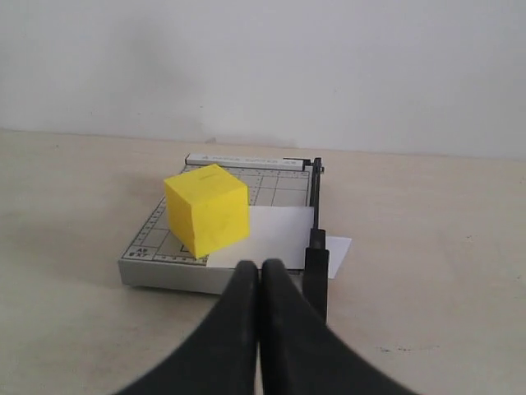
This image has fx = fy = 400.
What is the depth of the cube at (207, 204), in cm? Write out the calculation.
True size ≈ 8.4 cm
Edge pixels: (197, 169), (221, 248)
Size in pixels = sqrt((221 - 197)^2 + (248 - 169)^2) = 83 px
Distance = focal length * true size / size in pixels = 400 * 8.4 / 83 = 40.5 cm
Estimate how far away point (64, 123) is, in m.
0.771
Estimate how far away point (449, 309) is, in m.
0.380
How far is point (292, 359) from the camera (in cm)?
6.9
